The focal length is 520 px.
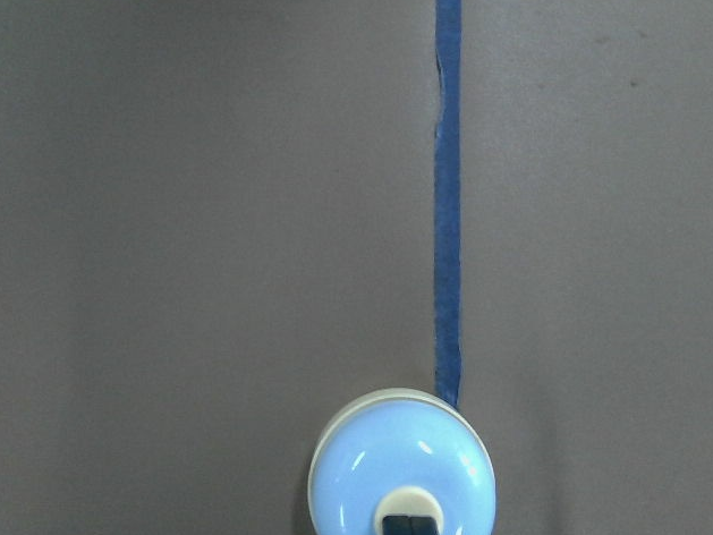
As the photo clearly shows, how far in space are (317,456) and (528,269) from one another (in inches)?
4.05

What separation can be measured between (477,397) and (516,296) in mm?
40

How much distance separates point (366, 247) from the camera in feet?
0.656

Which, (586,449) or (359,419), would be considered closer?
(359,419)

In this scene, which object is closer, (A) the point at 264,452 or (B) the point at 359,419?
(B) the point at 359,419

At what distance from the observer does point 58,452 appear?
0.631 ft

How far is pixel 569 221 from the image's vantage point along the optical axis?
0.660ft

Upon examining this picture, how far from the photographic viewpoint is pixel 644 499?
0.191 m

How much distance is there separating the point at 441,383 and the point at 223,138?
0.125m

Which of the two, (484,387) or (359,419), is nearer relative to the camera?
(359,419)

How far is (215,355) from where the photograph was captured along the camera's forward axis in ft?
0.643

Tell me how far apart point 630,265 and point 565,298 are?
0.094 ft

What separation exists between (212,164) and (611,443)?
183mm

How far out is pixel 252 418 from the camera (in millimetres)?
194

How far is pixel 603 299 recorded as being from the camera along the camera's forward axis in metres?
0.198

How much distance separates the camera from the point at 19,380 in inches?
7.67

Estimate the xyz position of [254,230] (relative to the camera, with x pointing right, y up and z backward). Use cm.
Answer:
(-3.9, 1.4, -20.1)

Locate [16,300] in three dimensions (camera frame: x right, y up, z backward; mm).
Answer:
(-128, -13, -198)

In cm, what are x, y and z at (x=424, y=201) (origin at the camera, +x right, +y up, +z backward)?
(2.6, 2.6, -20.2)

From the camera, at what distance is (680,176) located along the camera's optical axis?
0.203 m

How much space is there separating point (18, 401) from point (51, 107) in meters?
0.113
